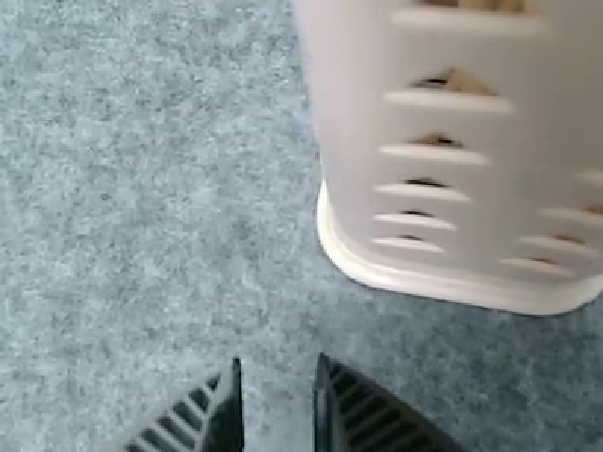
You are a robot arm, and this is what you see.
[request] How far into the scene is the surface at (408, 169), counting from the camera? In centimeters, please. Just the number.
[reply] 9.7
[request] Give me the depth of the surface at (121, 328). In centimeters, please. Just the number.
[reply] 15.1
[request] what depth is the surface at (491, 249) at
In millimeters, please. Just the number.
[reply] 124
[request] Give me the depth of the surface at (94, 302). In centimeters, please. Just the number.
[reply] 15.2
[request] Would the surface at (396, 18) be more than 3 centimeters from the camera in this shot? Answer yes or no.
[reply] Yes
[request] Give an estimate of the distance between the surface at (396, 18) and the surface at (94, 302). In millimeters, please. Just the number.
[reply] 108
